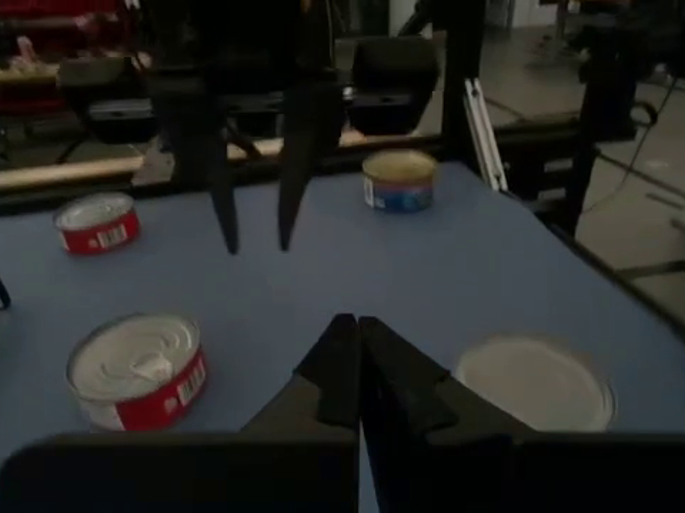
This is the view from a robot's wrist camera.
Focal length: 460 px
The distance between the lens and the surface at (x=217, y=248) is 47.5 centimetres.
The distance between the lens and the surface at (x=283, y=341) is 35.0 centimetres.
The distance between the lens and the surface at (x=6, y=205) is 55.6 centimetres.
